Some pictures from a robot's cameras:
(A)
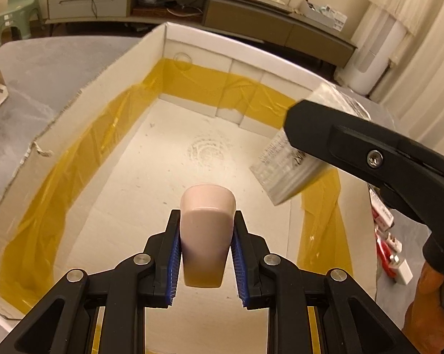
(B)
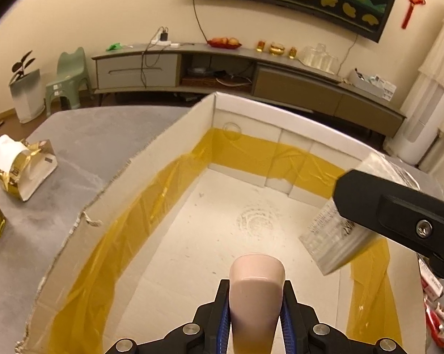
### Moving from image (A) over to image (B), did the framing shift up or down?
up

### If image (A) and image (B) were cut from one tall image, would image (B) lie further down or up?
up

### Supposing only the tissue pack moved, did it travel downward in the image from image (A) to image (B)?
yes

